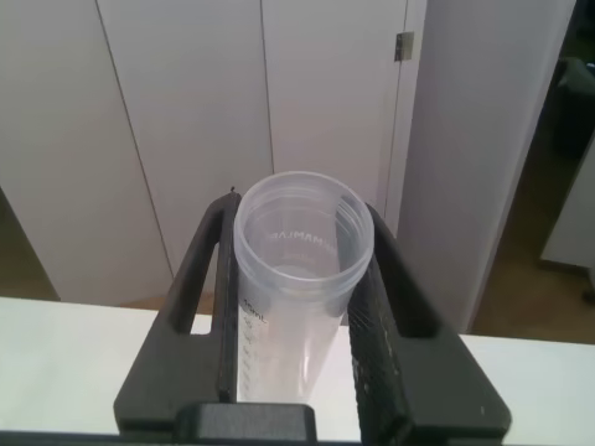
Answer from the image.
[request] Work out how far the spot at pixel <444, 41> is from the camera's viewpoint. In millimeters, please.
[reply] 852 millimeters.
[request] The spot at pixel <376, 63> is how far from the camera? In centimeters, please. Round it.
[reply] 73 centimeters.
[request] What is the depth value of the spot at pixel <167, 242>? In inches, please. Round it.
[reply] 53 inches.
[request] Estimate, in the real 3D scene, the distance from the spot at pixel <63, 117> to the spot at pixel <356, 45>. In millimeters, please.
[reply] 804 millimeters.
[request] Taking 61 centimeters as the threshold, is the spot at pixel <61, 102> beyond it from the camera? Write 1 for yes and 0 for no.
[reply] 1
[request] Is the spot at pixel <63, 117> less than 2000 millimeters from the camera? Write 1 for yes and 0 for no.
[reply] 1
